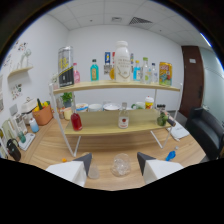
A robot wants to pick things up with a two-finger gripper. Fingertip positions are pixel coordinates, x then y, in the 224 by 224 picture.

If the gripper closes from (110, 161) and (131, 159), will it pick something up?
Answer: Yes

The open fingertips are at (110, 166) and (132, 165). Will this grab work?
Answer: Yes

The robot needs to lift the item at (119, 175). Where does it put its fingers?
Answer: [[110, 164], [133, 166]]

